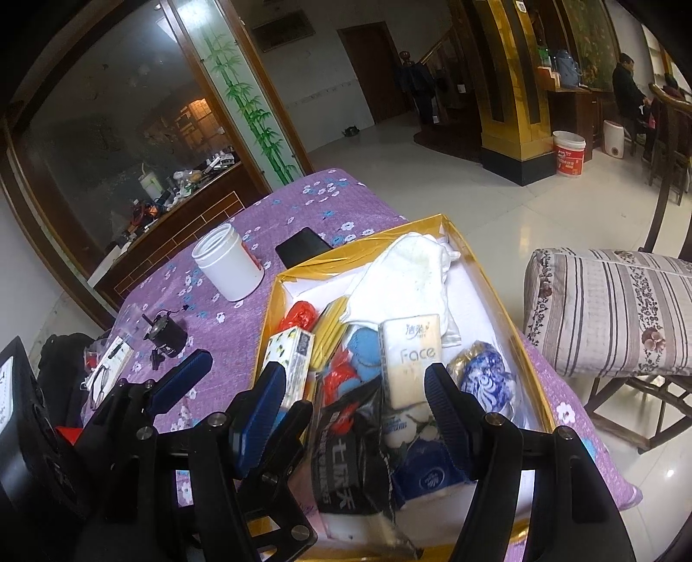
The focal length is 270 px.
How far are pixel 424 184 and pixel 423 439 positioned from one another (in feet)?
7.21

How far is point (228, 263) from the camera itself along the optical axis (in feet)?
1.24

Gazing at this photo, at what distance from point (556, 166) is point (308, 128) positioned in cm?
365.7

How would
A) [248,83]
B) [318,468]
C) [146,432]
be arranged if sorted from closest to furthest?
[146,432], [318,468], [248,83]

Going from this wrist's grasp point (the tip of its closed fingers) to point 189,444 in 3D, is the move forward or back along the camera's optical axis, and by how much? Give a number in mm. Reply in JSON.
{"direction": "back", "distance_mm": 67}

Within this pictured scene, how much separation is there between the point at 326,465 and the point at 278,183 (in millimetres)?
1469

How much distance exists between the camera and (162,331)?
364mm

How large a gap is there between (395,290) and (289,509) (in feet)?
0.57

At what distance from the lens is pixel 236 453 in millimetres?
67

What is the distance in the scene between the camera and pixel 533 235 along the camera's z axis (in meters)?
1.28

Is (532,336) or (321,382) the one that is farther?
(532,336)

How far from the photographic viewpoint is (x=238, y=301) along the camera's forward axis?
424mm

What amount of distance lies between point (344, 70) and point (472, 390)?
194.74 inches

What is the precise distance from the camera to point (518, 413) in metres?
0.15

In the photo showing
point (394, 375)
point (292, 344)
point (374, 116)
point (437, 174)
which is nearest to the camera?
point (394, 375)

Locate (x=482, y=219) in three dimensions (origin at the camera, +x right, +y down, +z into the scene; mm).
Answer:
(830, -495, 1508)

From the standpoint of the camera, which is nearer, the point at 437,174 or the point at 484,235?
the point at 484,235

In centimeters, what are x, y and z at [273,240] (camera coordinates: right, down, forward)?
(-16.4, -11.9, 52.8)

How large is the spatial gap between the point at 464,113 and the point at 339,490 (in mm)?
3361

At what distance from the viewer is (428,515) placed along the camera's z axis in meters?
0.14

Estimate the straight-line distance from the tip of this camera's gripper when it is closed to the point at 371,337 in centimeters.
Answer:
9.0

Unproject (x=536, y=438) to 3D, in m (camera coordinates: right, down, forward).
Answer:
(0.059, 0.045, 0.061)

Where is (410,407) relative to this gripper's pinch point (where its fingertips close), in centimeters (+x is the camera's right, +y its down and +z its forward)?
(4.2, 4.6, 5.4)

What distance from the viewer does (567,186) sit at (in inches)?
57.08

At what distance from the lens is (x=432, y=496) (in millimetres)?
135

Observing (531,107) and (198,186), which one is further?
(531,107)

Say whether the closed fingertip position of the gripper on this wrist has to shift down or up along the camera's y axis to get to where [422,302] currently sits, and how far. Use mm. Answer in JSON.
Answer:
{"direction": "up", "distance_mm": 32}
